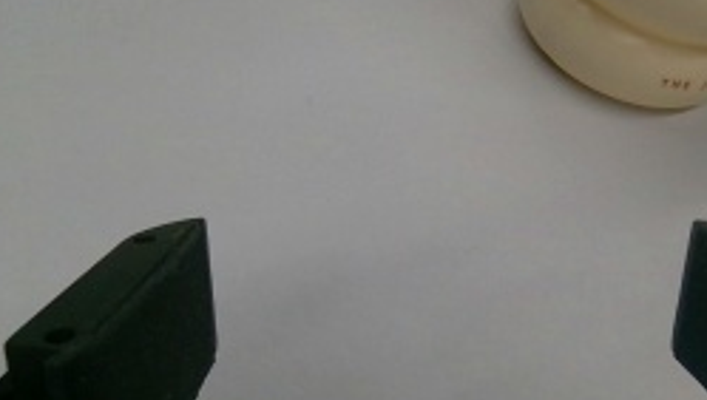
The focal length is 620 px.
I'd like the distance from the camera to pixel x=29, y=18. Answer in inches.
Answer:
9.2 inches
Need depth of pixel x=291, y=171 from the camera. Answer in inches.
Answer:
8.2 inches
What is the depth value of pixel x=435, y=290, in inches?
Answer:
7.3 inches
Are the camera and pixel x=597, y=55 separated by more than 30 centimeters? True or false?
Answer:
False
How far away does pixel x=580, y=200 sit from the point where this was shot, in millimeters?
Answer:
215 millimeters
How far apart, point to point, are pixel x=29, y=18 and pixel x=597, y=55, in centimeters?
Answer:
20.7 centimeters
